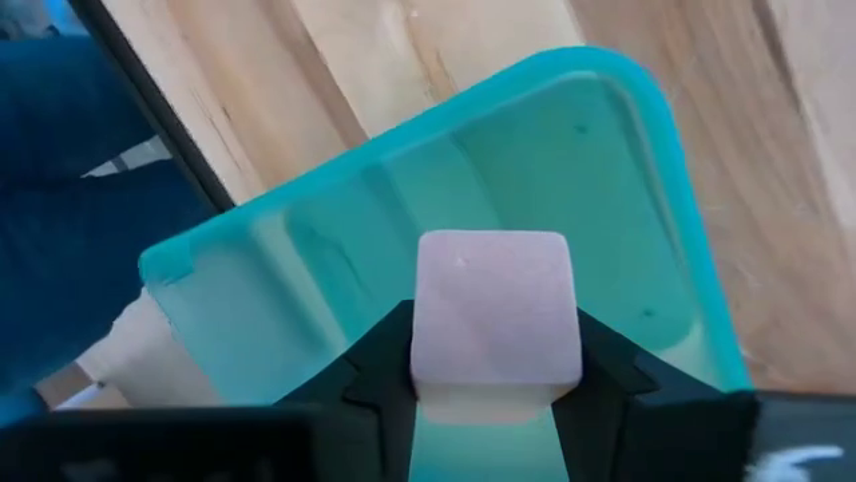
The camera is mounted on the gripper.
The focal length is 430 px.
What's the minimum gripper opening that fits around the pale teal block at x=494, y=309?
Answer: 30 millimeters
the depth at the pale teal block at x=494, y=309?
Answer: 80 millimeters
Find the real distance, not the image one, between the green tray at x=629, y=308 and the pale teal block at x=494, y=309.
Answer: 105 millimeters
